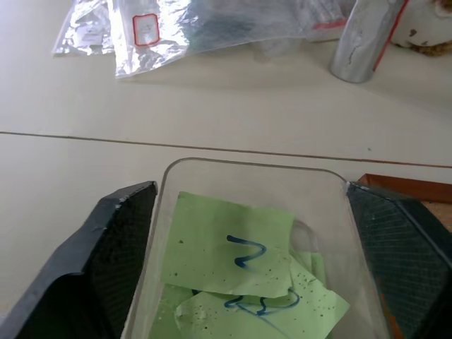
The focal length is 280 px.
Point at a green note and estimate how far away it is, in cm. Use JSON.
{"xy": [210, 231], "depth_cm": 15.2}
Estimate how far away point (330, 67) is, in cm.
31.0
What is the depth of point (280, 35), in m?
0.325
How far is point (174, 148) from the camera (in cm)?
23.7
